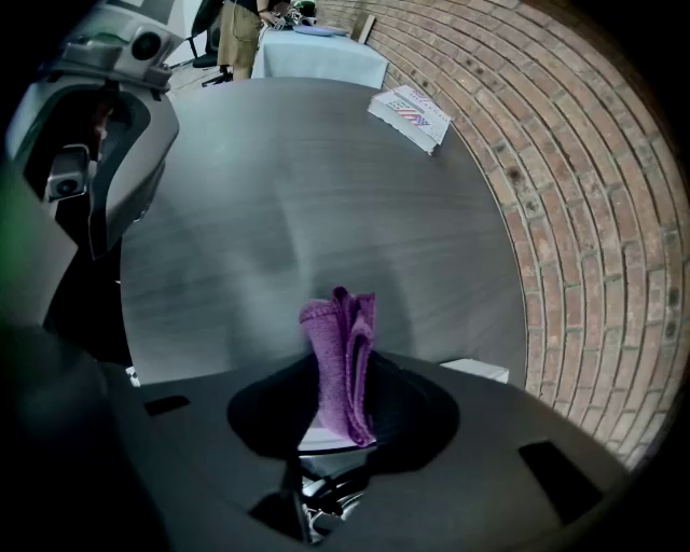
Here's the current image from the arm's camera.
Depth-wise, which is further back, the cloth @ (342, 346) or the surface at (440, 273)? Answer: the surface at (440, 273)
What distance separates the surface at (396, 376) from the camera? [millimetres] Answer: 66 millimetres
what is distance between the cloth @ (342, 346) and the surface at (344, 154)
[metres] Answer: 0.26 metres
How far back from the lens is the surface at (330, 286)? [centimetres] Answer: 18 centimetres
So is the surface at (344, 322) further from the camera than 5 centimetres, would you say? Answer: yes
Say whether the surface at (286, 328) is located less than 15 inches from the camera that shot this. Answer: yes
